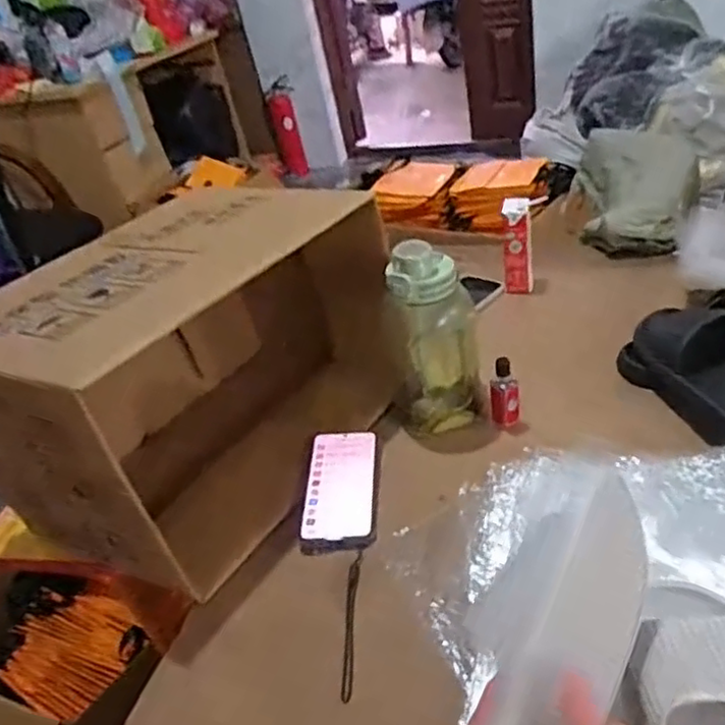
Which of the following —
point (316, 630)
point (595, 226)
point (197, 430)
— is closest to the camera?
point (316, 630)

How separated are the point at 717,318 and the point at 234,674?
2.152ft

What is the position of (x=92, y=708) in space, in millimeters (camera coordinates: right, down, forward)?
(-405, 538, 1047)

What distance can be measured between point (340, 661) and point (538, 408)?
1.338 ft

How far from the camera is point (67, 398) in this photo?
0.58 metres

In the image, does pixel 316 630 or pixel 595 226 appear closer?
pixel 316 630

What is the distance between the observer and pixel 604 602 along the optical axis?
44.0 cm

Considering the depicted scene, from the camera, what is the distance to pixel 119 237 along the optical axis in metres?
0.87

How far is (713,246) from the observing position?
1.05 m

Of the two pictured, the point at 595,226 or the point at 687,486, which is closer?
the point at 687,486

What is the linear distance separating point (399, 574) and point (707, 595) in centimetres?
29.0

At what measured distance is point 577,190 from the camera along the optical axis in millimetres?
1644

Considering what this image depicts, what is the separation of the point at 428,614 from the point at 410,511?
0.14 meters

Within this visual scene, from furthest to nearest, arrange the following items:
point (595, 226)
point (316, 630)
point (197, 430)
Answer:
point (595, 226) > point (197, 430) > point (316, 630)

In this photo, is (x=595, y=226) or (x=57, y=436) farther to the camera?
(x=595, y=226)

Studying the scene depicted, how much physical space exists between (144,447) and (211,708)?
0.45 metres

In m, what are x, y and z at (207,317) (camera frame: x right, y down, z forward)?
(-0.206, -0.052, 1.018)

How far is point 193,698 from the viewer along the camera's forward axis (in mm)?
586

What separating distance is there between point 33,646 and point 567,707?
120.6 centimetres

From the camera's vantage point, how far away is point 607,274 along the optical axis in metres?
1.17

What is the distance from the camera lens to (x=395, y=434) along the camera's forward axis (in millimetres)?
827

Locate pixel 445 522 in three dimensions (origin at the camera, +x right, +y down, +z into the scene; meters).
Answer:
(0.090, 0.173, 0.686)

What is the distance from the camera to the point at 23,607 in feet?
4.47
